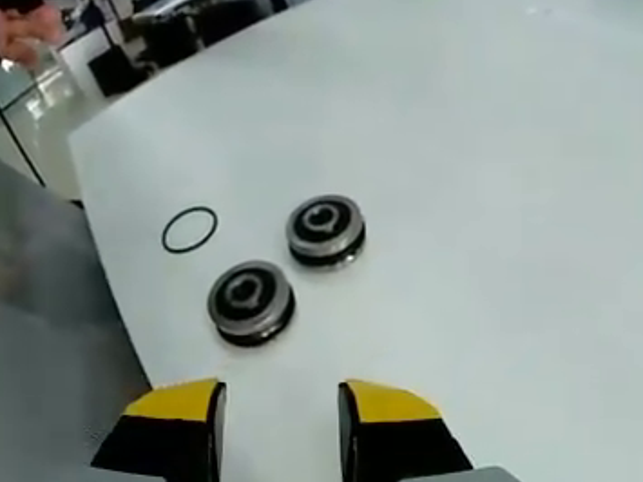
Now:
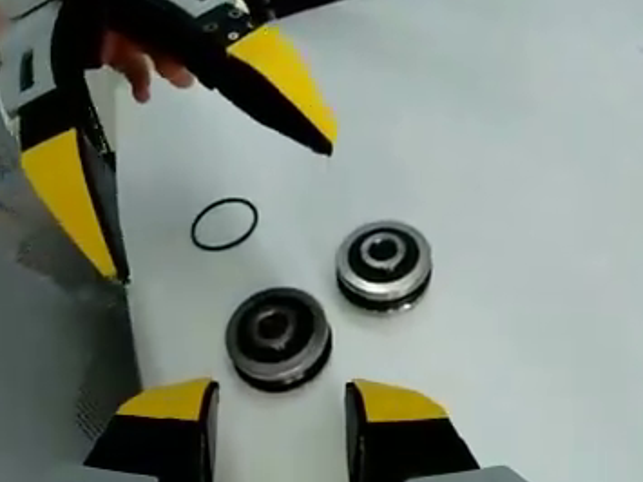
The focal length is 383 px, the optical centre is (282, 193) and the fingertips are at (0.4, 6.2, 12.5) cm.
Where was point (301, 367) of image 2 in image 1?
[272, 317]
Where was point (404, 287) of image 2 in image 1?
[343, 241]
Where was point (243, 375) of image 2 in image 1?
[226, 336]
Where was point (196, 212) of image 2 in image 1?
[164, 225]
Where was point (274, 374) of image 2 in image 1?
[251, 327]
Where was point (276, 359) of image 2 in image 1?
[251, 315]
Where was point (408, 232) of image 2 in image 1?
[341, 201]
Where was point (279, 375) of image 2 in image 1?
[256, 328]
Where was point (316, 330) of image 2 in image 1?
[278, 288]
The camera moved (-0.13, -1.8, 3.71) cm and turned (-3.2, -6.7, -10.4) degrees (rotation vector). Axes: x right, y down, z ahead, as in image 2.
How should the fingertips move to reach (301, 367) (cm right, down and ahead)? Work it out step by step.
Match in image 1: (272, 317)
Lens distortion: too large to triangulate
Depth ≈ 13.2 cm
Right of the camera ≈ 0.7 cm
Down from the camera ≈ 6.5 cm
Offset = (right, down, depth) − fingertips = (0.7, 6.5, 13.2) − (0.4, 6.2, 12.5) = (0.3, 0.3, 0.7) cm
Would the fingertips close on that exact spot? maybe
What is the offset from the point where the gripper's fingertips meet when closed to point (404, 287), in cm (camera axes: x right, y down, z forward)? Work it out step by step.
Match in image 1: (343, 241)
Lens distortion: too large to triangulate
Depth ≈ 14.7 cm
Right of the camera ≈ 5.0 cm
Down from the camera ≈ 3.8 cm
Offset = (right, down, depth) − fingertips = (5.0, 3.8, 14.7) − (0.4, 6.2, 12.5) = (4.6, -2.4, 2.2) cm
Would the fingertips close on that exact spot? no
